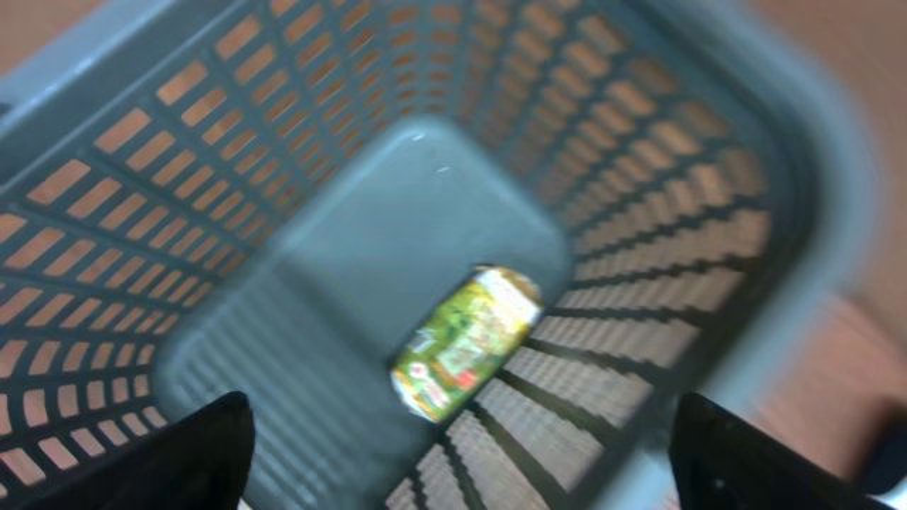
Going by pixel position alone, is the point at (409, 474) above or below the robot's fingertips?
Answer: Below
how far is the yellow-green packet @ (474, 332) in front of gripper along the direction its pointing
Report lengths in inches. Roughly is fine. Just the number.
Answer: 10
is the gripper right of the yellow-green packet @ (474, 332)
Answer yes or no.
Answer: No
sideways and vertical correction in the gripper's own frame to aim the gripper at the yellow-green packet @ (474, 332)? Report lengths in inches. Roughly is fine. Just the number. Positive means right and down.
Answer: [1, 6]
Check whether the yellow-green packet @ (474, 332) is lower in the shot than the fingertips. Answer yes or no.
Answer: No
